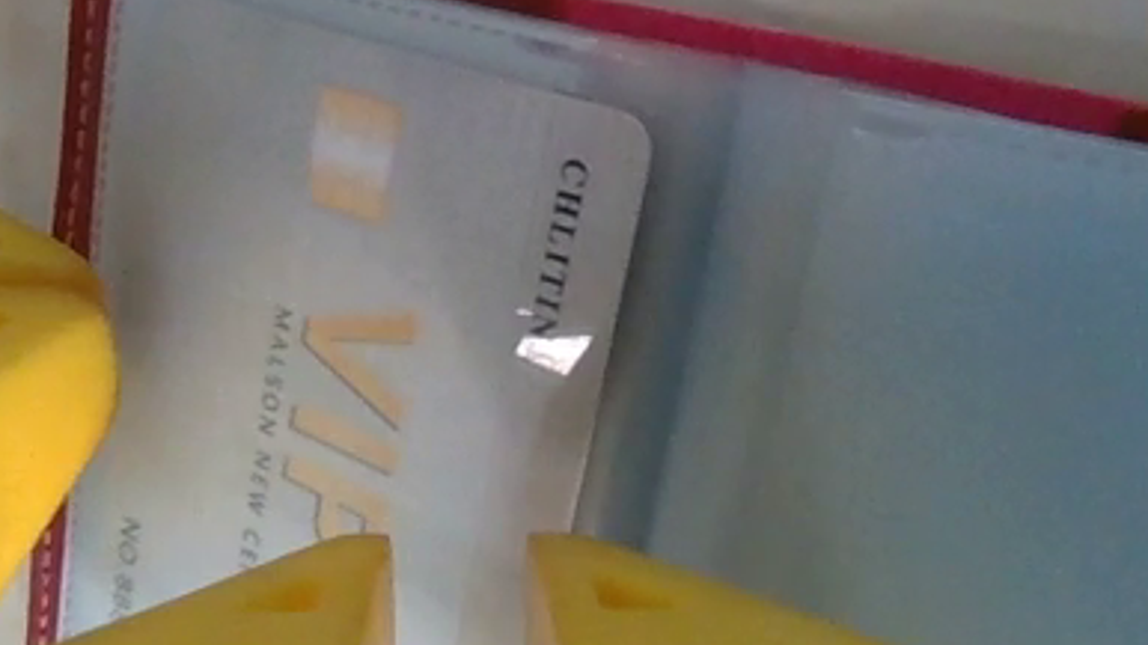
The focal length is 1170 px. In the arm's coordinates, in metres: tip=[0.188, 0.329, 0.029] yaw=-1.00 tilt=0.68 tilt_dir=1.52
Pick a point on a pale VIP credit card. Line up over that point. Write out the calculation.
Pale VIP credit card: pixel (367, 242)
Going straight down, the gripper lands at: (531, 544)
Error right in the image ≈ -0.018 m
Error up in the image ≈ 0.026 m
Image right, in the arm's axes = (cos(yaw), sin(yaw)) = (cos(-1.00), sin(-1.00)) = (0.540, -0.841)
Image up, in the arm's axes = (-sin(yaw), cos(yaw)) = (0.841, 0.540)
Move = error right * image right + error up * image up = -0.018 * (0.540, -0.841) + 0.026 * (0.841, 0.540) = (0.012, 0.029) m
New position = tip + move = (0.188, 0.329) + (0.012, 0.029) = (0.200, 0.358) m
Length of the move = sqrt(0.012^2 + 0.029^2) = 0.031 m
Lined up to begin with (within 0.02 m)? 0.031 >= 0.02, so no
